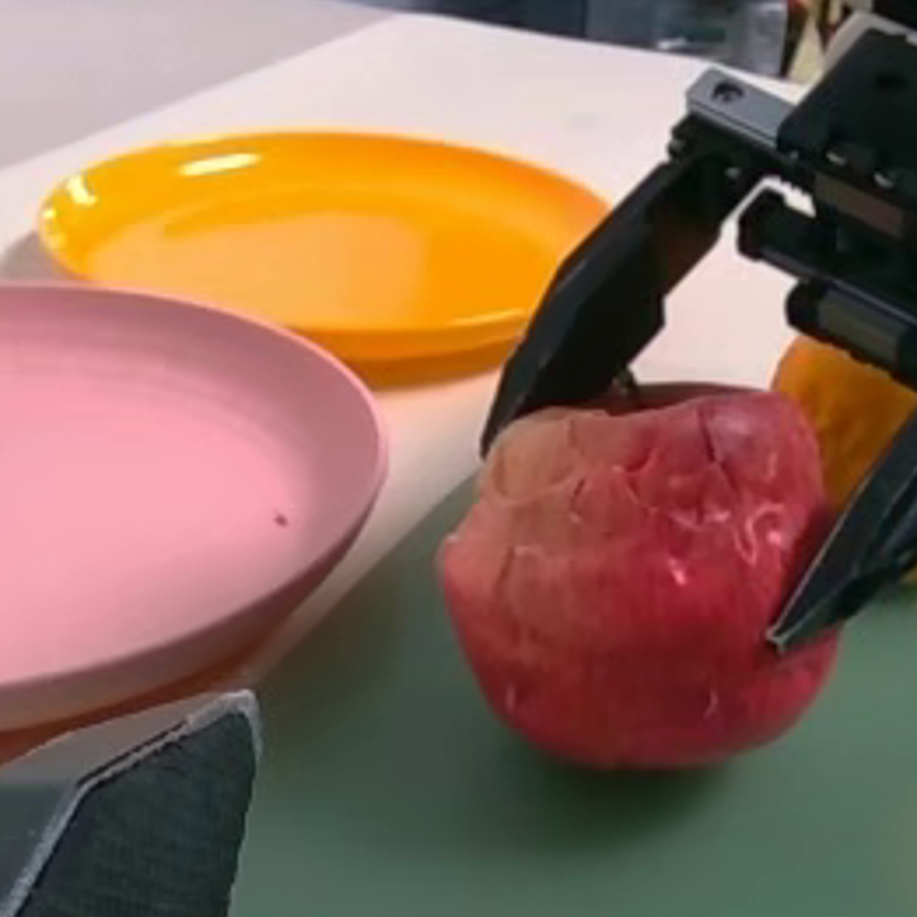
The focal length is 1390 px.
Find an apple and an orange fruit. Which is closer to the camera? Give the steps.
Apple: at (645, 575), depth ≈ 22.8 cm
Orange fruit: at (838, 400), depth ≈ 31.5 cm
Comparison: 22.8 < 31.5
Answer: apple
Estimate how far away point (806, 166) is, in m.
0.252
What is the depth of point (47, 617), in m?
0.299
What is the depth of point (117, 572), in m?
0.315
